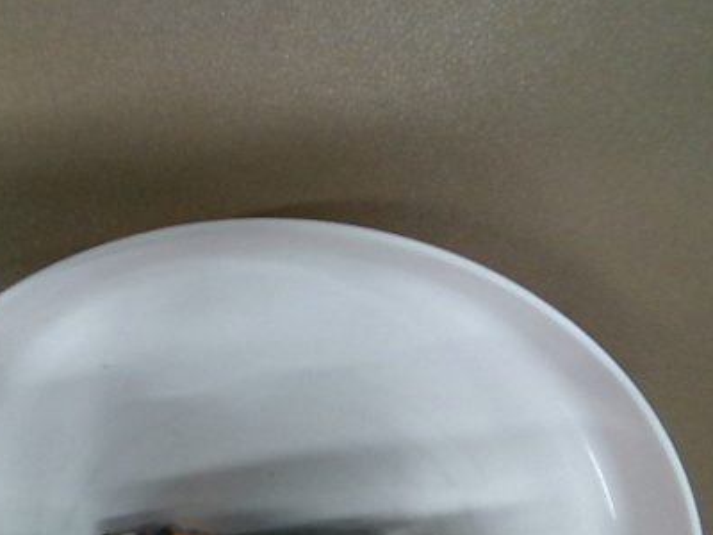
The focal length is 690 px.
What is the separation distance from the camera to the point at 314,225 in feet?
0.436

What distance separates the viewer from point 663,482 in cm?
15.0

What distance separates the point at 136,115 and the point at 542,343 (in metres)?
0.094

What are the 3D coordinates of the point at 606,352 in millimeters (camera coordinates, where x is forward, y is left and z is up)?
(156, -55, -19)

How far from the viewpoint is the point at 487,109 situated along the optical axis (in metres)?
0.142

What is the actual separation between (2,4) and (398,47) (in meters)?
0.075

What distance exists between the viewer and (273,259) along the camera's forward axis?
0.449 ft

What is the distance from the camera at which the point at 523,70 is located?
14.1 cm

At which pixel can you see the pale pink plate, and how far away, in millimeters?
(255, 364), 144 millimeters

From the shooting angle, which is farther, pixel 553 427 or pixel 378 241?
pixel 553 427

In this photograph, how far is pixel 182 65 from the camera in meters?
0.133

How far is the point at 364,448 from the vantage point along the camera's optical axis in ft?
0.497

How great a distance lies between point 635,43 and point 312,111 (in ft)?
0.211

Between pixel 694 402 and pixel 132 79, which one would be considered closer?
pixel 132 79

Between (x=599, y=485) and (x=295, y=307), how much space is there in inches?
3.20

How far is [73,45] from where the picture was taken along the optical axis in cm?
13.0

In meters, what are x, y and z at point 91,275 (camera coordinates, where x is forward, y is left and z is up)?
(0.129, 0.051, -0.002)
